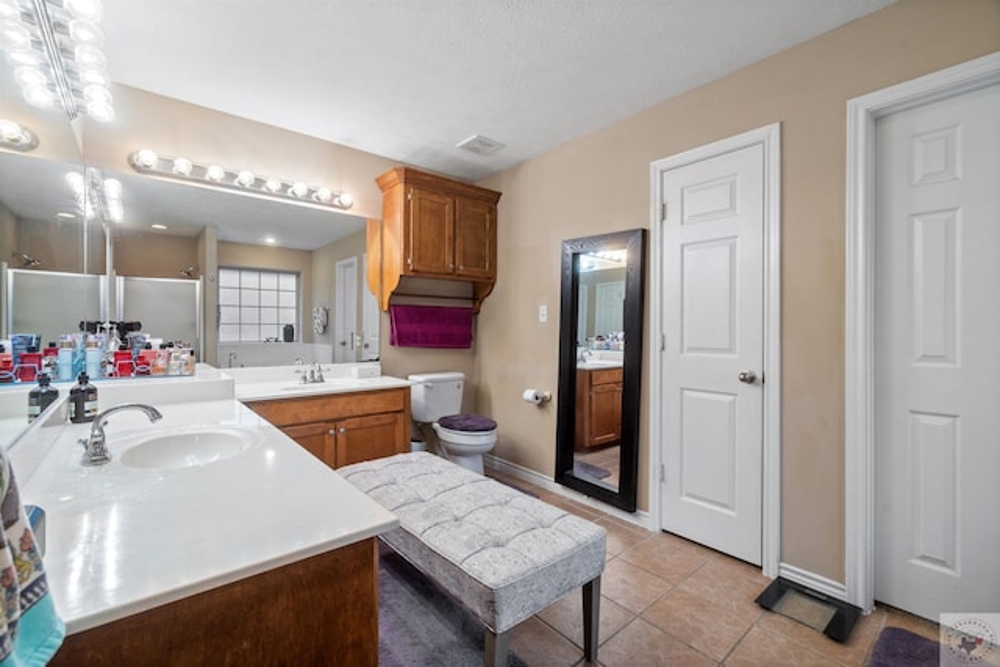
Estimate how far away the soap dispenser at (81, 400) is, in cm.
148.3
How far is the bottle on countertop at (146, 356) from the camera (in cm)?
195.2
